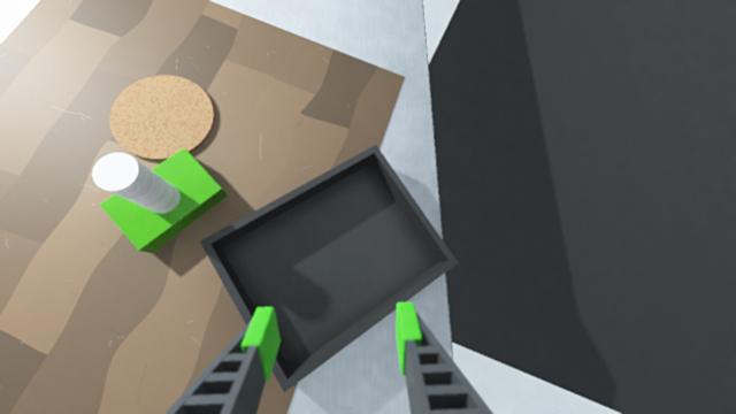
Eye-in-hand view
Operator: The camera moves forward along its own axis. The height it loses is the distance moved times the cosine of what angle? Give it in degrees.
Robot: 17
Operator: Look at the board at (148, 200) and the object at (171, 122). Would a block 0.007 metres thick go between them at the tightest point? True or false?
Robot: False
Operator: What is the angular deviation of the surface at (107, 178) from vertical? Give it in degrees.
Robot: 90
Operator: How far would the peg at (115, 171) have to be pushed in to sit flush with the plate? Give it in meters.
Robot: 0.060
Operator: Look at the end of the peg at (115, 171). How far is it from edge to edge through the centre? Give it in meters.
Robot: 0.025
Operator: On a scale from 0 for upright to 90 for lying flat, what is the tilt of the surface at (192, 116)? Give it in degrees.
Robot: 90
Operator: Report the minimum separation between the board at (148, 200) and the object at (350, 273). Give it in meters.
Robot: 0.028
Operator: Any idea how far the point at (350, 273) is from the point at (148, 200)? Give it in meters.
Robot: 0.164
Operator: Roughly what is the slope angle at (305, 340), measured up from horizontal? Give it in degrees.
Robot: 0
